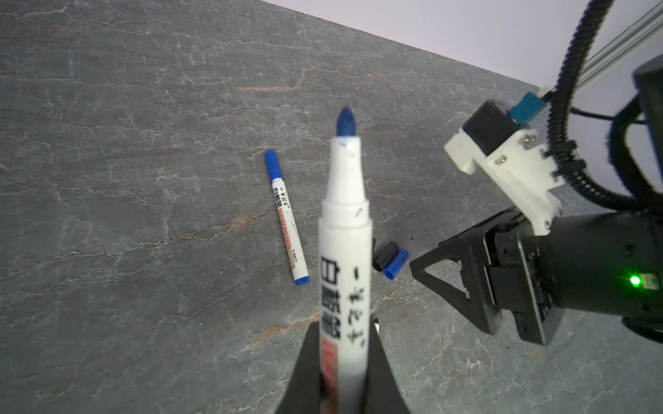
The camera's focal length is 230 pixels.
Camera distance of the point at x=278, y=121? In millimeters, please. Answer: 294mm.
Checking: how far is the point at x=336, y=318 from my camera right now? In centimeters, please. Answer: 5.6cm.
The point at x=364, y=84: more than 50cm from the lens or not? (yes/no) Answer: No.
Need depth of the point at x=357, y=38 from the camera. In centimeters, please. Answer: 42.1cm.
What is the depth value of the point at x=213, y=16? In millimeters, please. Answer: 333mm.
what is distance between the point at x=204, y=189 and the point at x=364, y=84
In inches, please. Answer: 11.2in.
